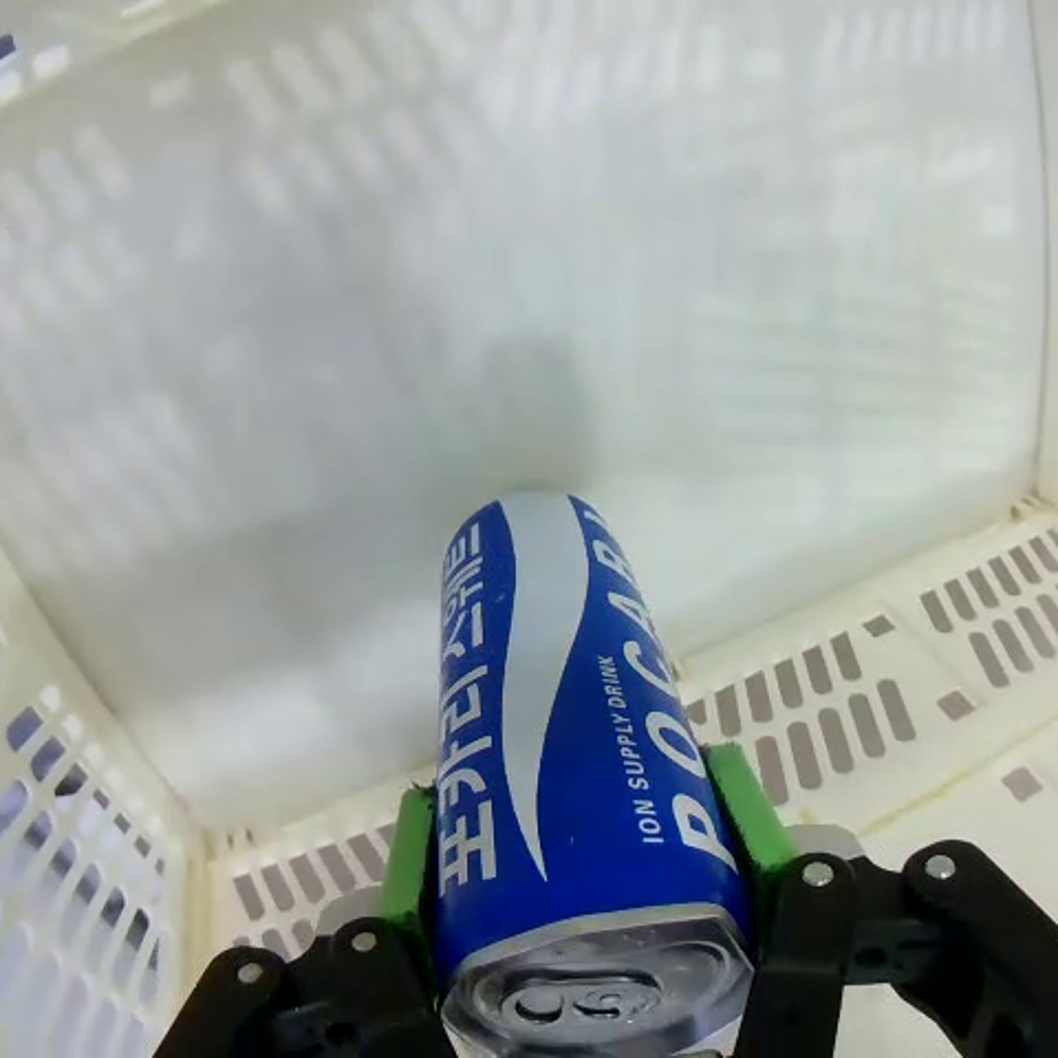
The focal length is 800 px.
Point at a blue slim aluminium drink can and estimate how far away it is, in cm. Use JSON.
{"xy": [589, 882], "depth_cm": 10.0}
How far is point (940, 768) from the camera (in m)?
0.21
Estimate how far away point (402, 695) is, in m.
0.25
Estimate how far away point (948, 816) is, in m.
0.20
